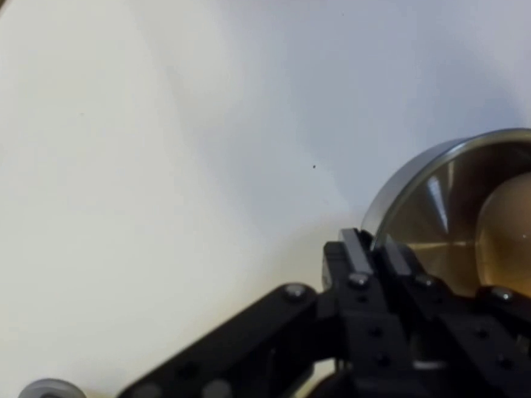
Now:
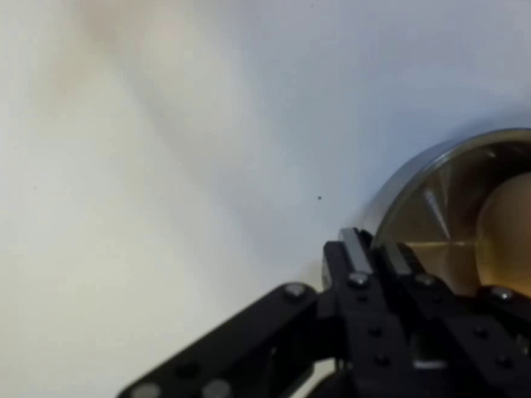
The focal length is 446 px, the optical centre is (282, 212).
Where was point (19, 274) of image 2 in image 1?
[48, 184]
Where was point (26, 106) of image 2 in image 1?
[91, 44]
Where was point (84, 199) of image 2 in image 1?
[121, 131]
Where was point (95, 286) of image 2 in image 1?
[112, 206]
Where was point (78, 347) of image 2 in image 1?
[84, 257]
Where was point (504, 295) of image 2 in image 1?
on the gripper
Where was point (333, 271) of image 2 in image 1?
on the gripper
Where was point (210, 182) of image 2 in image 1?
[230, 138]
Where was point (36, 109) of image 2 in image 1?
[98, 48]
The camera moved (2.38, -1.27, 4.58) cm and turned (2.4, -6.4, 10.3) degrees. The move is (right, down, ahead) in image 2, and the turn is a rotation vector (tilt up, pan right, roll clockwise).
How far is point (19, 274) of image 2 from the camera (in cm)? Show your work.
In image 1: (48, 184)
Lens distortion: small
Without the rotation = (48, 184) rotated by (-2.4, 6.4, -10.3) degrees = (108, 239)
Disparity in x = 108 - 19 = 89 px
Pixels from centre = 108 - 282 = -174 px
Depth = (focal length * move right - pixels from centre * move ahead) / disparity = (446 * 2.38 - (-174) * 4.58) / 89 = (1061.48 - (-796.92)) / 89 = 1858.4 / 89 = 20.9 cm
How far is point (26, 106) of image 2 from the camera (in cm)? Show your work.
In image 1: (91, 44)
Lens distortion: small
Without the rotation = (91, 44) rotated by (-2.4, 6.4, -10.3) degrees = (126, 102)
Disparity in x = 126 - 26 = 100 px
Pixels from centre = 126 - 282 = -156 px
Depth = (focal length * move right - pixels from centre * move ahead) / disparity = (446 * 2.38 - (-156) * 4.58) / 100 = (1061.48 - (-714.48)) / 100 = 1775.96 / 100 = 17.8 cm
